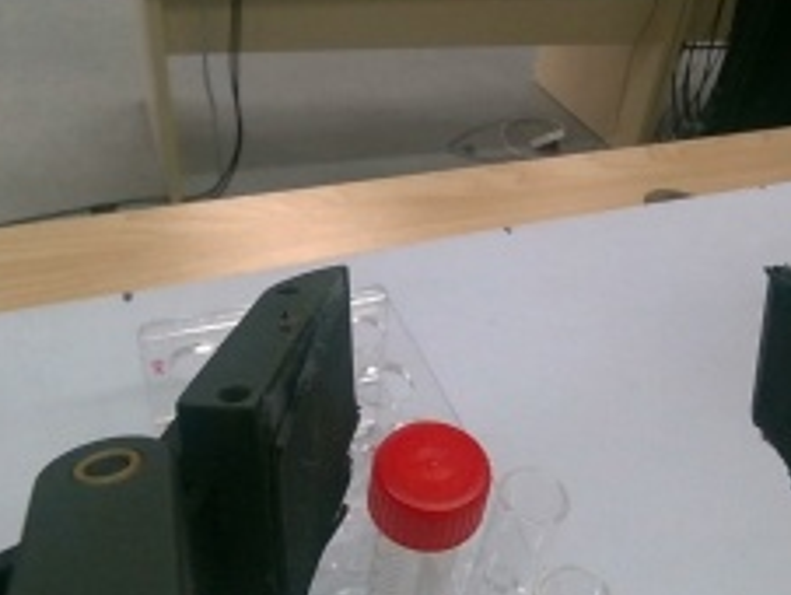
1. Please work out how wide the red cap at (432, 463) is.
2.0 cm
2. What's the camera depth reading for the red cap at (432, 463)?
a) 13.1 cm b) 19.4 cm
a)
